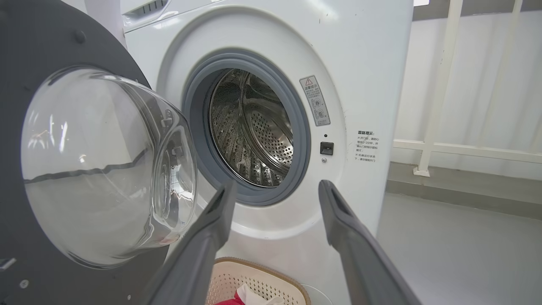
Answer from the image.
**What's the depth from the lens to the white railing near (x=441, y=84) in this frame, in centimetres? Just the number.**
84.7

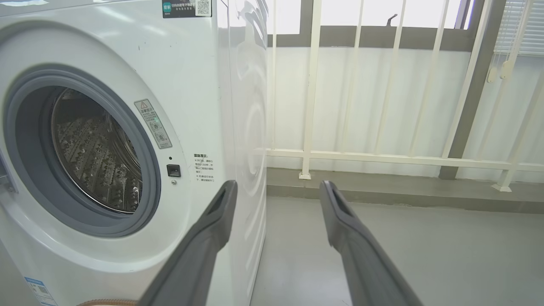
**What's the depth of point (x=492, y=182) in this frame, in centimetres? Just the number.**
117.0

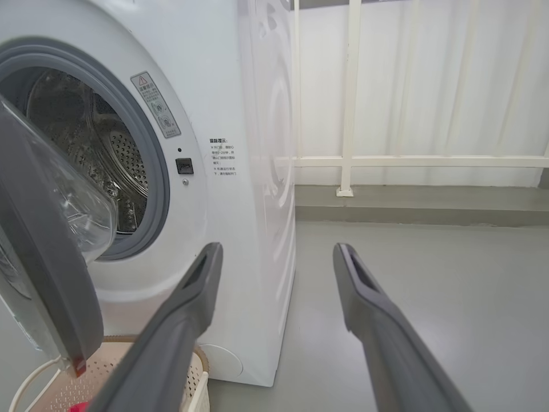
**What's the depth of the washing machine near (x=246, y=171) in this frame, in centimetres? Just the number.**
34.0

